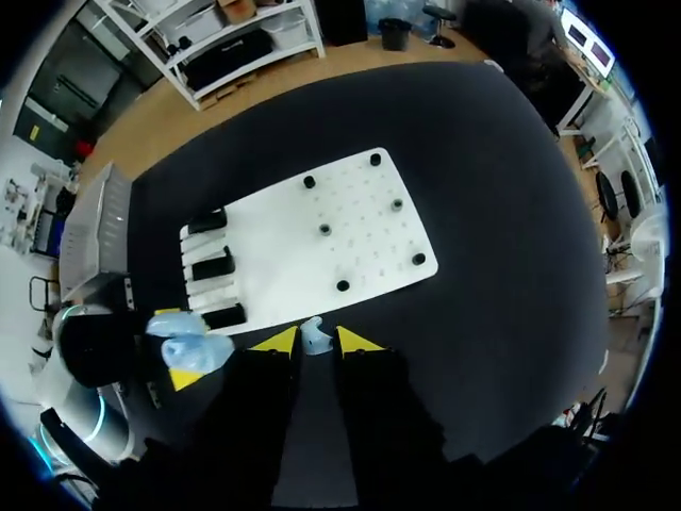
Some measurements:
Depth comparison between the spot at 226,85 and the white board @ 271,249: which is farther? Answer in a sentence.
I'd go with the spot at 226,85.
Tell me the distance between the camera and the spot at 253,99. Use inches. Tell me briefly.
Roughly 52.8 inches from the viewpoint.
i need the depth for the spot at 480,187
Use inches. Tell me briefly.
Approximately 8.8 inches.
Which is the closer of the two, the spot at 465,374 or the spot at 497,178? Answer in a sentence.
The spot at 465,374 is nearer.
